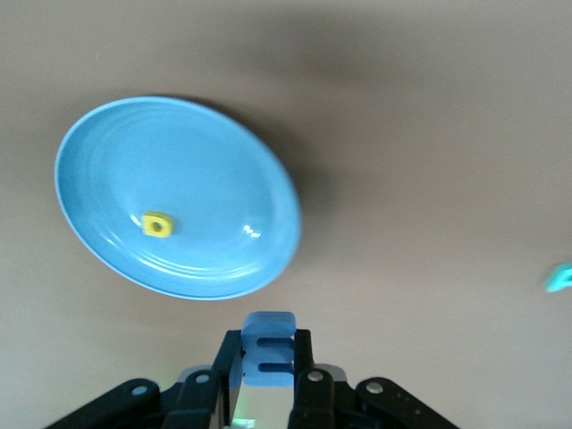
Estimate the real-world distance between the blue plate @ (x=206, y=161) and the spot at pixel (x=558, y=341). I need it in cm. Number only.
42.1

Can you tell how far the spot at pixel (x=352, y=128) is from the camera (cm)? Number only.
25.6

